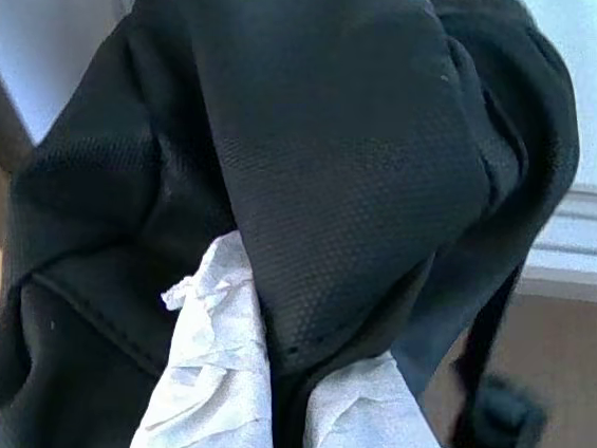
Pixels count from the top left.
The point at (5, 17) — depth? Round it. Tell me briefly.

The depth is 0.38 m.

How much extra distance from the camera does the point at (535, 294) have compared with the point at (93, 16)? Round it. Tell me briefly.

Estimated 0.44 m.

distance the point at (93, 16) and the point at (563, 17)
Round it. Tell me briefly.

roughly 0.67 m

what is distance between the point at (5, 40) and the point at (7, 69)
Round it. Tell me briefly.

Around 0.03 m.

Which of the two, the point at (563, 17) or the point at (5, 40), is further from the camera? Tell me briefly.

Farther: the point at (563, 17)

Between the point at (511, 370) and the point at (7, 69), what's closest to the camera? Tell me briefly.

It's the point at (7, 69).

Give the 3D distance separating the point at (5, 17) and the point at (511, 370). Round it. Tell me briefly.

Straight line: 0.64 m.

